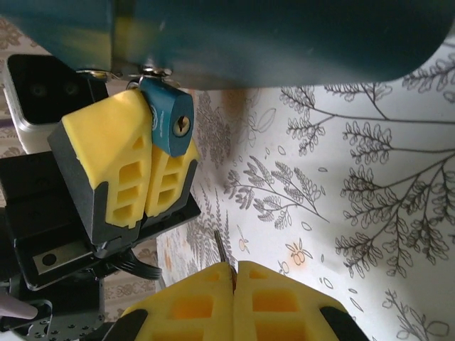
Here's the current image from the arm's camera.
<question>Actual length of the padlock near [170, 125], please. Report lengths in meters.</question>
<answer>About 0.030 m.</answer>
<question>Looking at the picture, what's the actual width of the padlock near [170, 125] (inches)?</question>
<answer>It measures about 0.6 in.</answer>
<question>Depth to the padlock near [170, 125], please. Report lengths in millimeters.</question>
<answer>Close to 101 mm.</answer>
